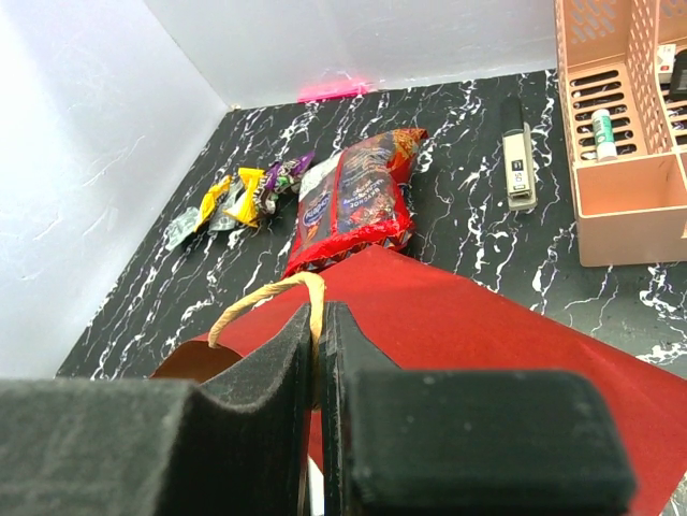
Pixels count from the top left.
Operator: Can you tell how far the spot at pixel (x=283, y=52) is from the camera? Roughly is fine.
Robot: 83 centimeters
Operator: How far is it from the spot at pixel (x=615, y=155) over to the spot at pixel (x=426, y=182)? Roughly is fine.
Robot: 23 centimeters
Operator: Which is more close to camera, the spot at pixel (x=568, y=301) or the spot at pixel (x=426, y=182)?
Robot: the spot at pixel (x=568, y=301)
Operator: What's the depth of the spot at pixel (x=540, y=144) in this frame? Roughly is fine.
Robot: 56 centimeters
